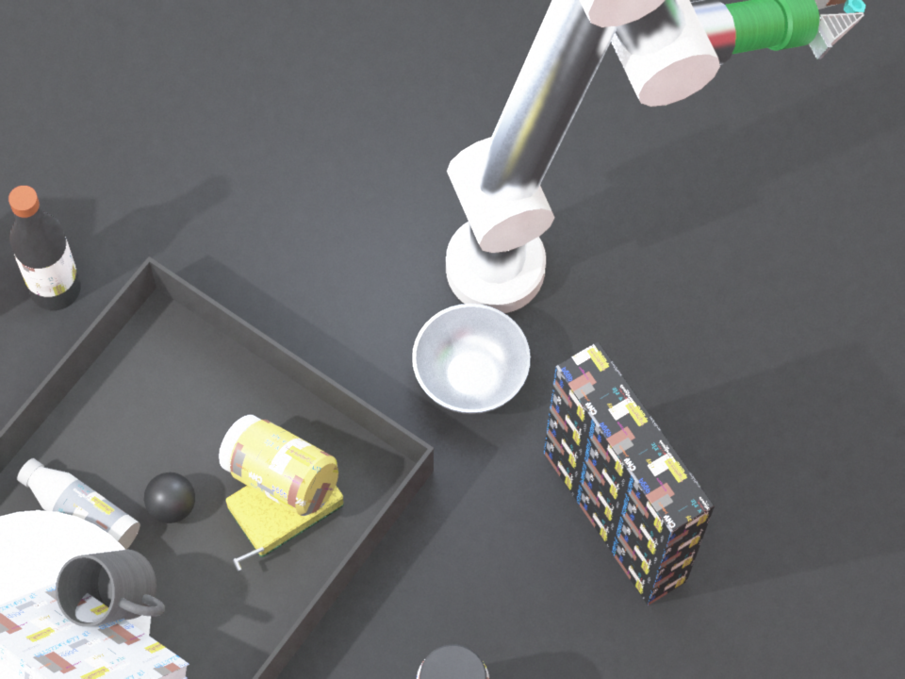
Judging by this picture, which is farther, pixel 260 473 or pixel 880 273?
pixel 880 273

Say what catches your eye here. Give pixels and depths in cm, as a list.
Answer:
- jar [279, 465]: 244.0 cm

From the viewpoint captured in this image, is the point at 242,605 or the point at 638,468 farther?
the point at 242,605

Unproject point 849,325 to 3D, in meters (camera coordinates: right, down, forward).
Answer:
(0.464, -0.016, 2.619)

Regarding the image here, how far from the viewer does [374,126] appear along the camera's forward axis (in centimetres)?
271.5

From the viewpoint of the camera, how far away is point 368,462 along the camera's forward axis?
100.05 inches

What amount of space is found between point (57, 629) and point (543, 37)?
2.594 ft

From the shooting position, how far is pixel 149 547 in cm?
249.9

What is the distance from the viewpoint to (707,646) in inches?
97.03

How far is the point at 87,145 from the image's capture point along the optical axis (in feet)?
8.859

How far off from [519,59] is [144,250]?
51.7cm

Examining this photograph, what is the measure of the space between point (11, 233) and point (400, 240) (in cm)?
45.9

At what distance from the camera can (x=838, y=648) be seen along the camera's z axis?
2.465 m

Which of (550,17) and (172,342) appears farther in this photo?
(172,342)

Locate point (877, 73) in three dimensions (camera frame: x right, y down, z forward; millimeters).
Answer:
(521, -327, 2753)

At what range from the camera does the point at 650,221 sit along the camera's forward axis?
2669 millimetres

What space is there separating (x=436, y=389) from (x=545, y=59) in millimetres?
505

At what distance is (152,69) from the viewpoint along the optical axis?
2743mm
